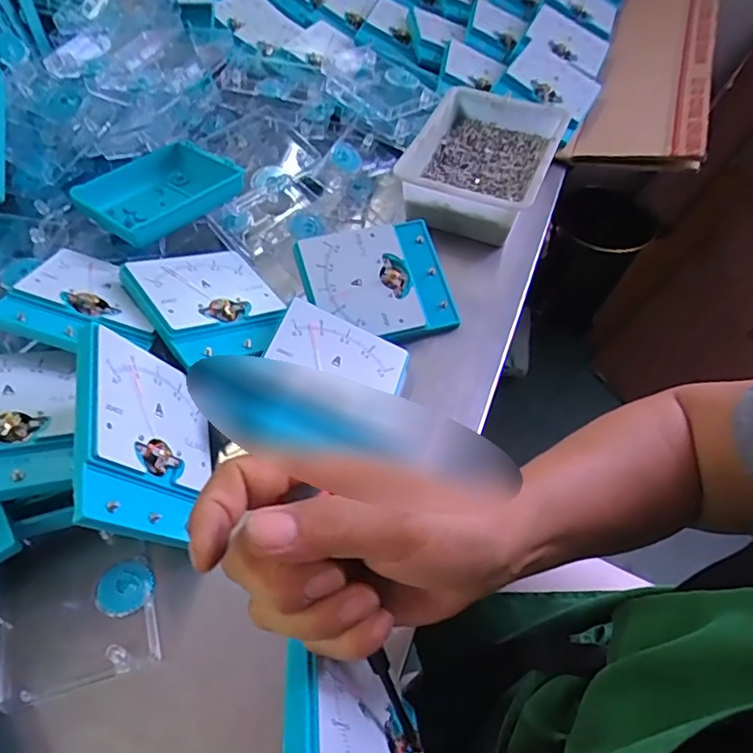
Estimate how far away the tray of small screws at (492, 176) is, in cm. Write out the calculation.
Edges: (504, 97), (445, 232)
Real span ≈ 14.0 cm
Span in pixels = √((504 - 445)² + (232 - 97)²) = 147 px
Focal length ≈ 590 px
Depth = focal length · real span / span in pixels = 590 · 14.0 / 147 = 56.2 cm
